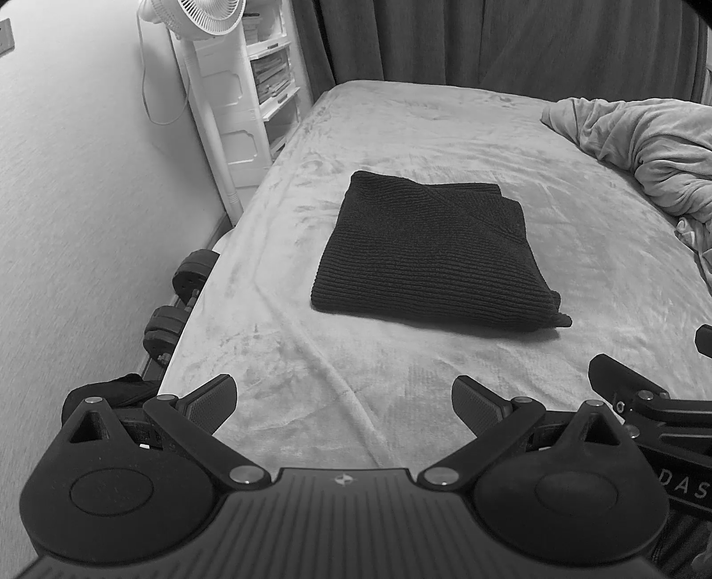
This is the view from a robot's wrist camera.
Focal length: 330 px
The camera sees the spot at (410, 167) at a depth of twenty-seven inches.
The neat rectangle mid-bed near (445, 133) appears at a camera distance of thirty-two inches.
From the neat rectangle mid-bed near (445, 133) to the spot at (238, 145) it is twenty-seven inches.
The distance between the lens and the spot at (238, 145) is forty inches.
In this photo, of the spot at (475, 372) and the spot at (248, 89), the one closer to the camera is the spot at (475, 372).
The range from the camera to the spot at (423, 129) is thirty-three inches.
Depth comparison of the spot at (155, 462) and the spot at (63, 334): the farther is the spot at (63, 334).
